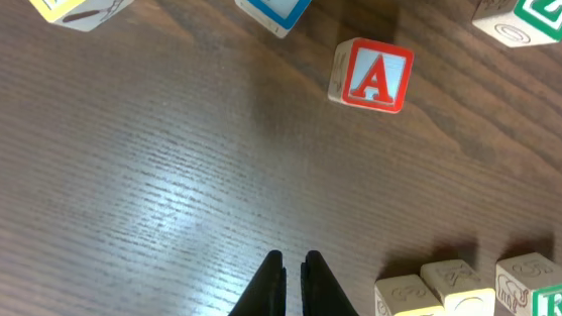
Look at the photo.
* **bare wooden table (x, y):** column 117, row 194
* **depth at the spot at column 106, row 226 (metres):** 0.184
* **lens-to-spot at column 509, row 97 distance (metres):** 0.184
